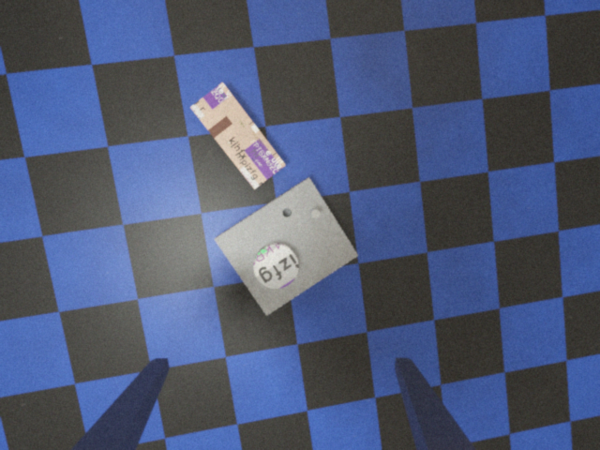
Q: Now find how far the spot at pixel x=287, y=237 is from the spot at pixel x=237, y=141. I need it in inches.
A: 2.8in
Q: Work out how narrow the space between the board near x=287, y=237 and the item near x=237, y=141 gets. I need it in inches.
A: 0.5in
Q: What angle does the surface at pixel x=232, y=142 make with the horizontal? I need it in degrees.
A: 0 degrees
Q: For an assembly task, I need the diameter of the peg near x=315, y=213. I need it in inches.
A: 0.2in
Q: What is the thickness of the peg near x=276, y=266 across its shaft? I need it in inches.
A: 1.1in
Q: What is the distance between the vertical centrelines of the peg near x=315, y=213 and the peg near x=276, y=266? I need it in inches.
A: 1.7in
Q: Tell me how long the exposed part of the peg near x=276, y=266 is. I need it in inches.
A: 0.3in
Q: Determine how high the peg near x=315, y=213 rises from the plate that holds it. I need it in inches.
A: 0.5in
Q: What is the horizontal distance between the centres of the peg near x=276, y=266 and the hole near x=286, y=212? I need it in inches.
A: 1.4in
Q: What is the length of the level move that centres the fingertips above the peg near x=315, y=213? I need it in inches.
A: 2.2in
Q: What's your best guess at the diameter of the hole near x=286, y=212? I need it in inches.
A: 0.2in
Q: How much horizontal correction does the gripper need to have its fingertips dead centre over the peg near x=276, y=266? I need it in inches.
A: 0.5in
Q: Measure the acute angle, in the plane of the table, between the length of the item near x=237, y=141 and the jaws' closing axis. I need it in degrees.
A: 53 degrees
